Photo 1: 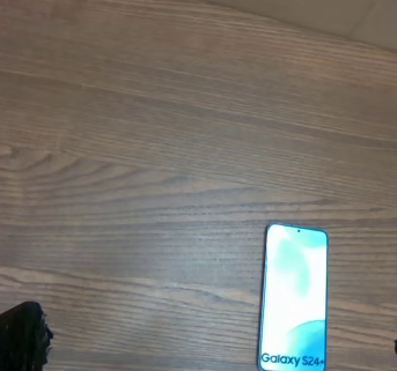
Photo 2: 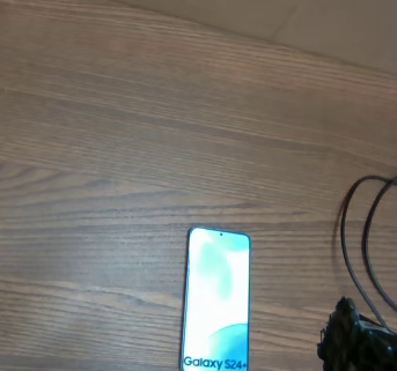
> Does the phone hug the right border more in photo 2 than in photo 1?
no
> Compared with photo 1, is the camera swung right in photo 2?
yes
